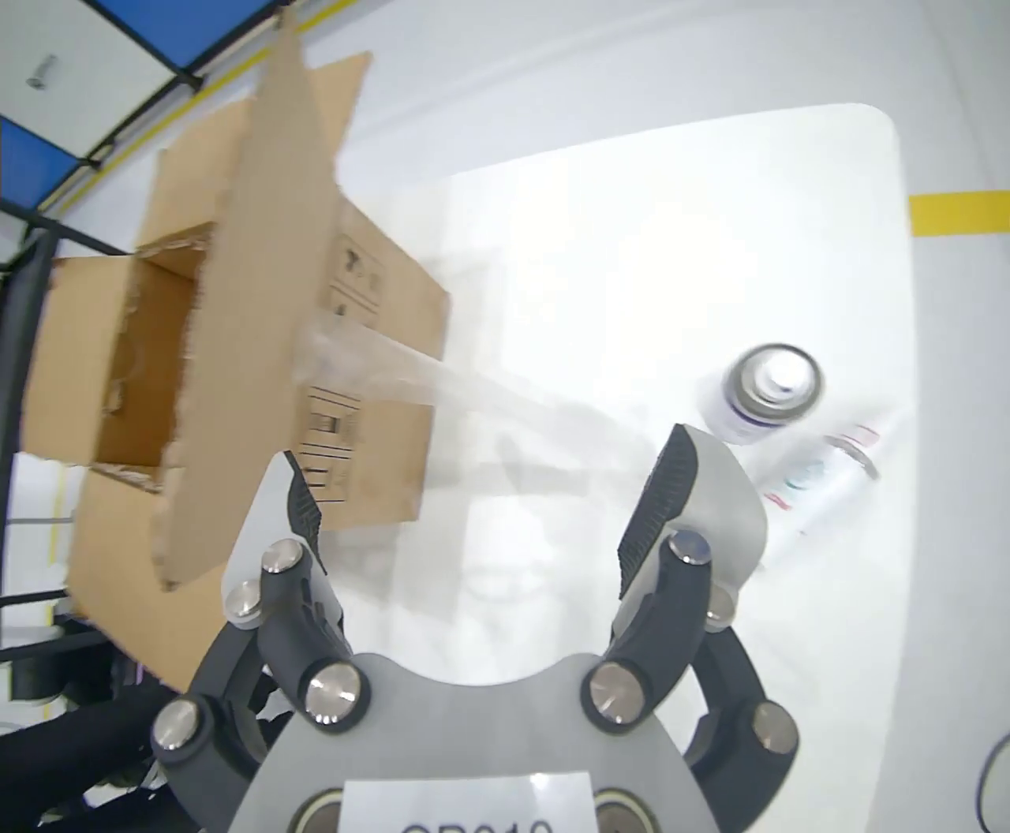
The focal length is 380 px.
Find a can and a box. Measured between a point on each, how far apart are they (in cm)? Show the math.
Can: pixel (773, 386), depth ~ 18.6 cm
Box: pixel (162, 380), depth ~ 42.0 cm
Offset across the image ~ 52.0 cm
Depth offset = 42.0 - 18.6 = 23.4 cm
Distance = sqrt(offset across the image**2 + depth offset**2) = sqrt(52.0**2 + 23.4**2) = 57.0 cm
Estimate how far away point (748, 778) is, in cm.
5.9
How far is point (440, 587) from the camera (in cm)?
35.1
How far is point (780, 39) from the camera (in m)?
0.89
